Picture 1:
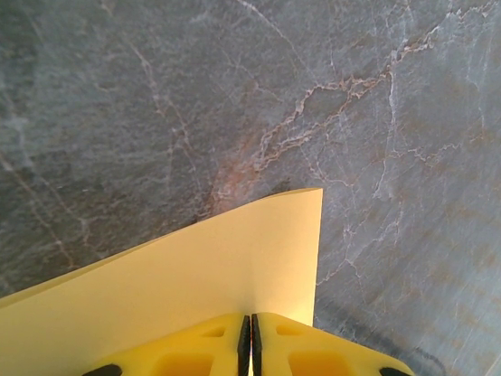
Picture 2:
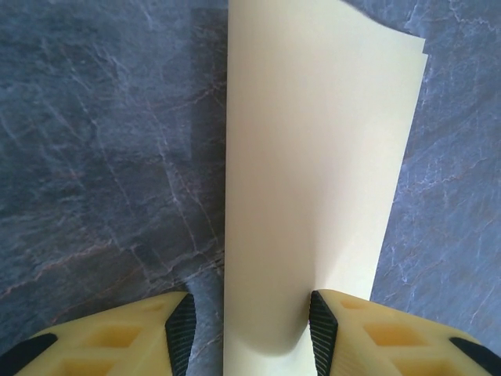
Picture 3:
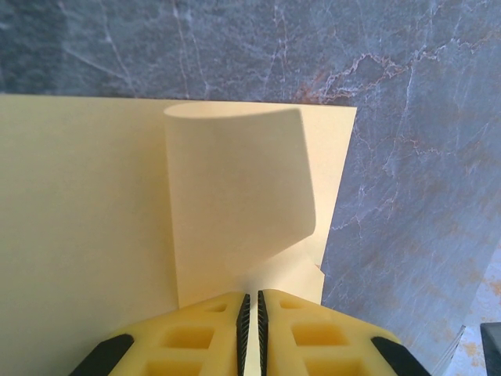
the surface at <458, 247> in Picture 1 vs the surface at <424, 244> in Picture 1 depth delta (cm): 4
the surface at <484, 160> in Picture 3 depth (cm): 24
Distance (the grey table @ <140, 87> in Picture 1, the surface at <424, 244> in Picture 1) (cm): 15
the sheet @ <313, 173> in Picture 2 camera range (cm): 10
